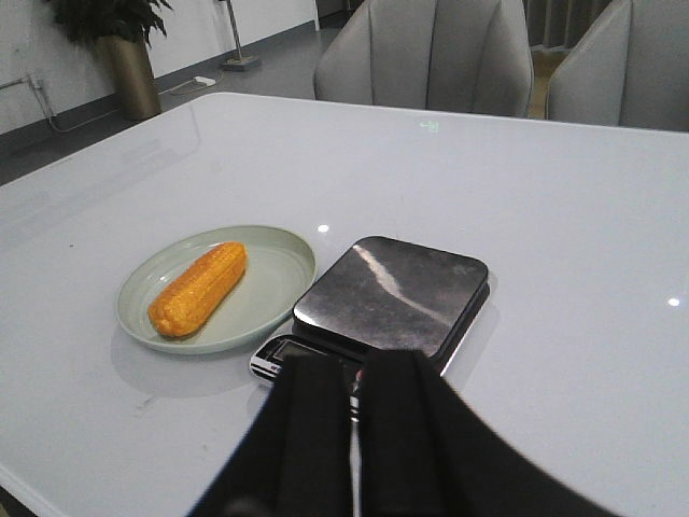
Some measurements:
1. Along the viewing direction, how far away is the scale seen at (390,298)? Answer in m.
around 0.449 m
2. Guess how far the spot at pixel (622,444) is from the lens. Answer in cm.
around 35.7 cm
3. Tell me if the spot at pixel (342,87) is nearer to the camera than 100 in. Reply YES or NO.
YES
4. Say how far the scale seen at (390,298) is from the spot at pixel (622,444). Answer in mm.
around 194 mm
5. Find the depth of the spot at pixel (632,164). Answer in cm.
around 68.3 cm
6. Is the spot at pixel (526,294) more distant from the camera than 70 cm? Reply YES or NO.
NO
